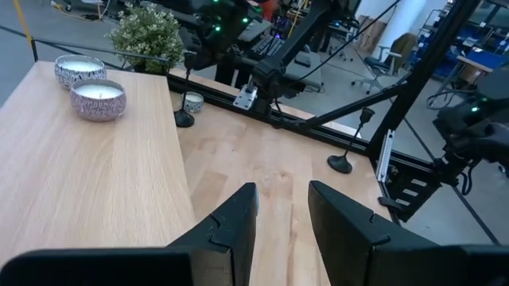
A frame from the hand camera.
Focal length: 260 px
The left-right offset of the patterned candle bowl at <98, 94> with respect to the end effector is 0.212 m to the left.
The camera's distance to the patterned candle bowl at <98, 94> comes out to 0.325 m.
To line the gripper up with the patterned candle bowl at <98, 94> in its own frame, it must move 0.005 m up.
